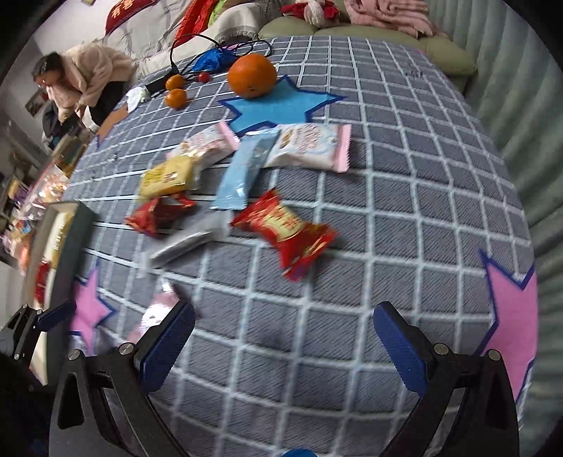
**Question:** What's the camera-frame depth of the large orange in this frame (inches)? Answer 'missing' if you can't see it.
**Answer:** It's roughly 7.9 inches from the lens.

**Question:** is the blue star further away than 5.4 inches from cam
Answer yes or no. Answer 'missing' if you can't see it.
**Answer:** Yes

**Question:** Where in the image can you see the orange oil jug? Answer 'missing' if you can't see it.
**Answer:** missing

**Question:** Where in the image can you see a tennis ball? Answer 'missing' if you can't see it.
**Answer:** missing

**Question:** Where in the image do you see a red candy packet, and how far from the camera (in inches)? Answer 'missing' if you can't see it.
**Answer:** [287, 231], 5.3 inches

